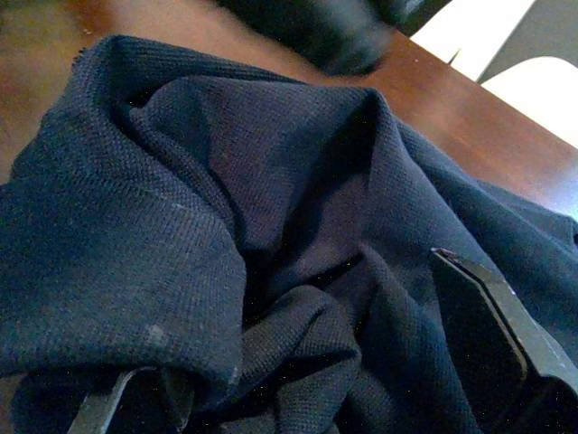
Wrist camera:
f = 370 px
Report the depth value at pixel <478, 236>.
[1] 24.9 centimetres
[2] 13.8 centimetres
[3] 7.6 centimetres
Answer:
2
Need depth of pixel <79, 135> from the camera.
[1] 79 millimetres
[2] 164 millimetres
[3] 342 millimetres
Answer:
1
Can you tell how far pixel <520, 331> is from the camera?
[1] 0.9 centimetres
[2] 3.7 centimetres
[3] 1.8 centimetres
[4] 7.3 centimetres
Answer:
4
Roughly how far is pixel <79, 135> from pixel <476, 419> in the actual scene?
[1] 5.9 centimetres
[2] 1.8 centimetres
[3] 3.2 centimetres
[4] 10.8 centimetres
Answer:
4
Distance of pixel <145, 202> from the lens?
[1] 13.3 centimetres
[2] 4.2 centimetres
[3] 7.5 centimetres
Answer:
3
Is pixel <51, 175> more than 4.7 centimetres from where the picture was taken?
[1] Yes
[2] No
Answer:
1
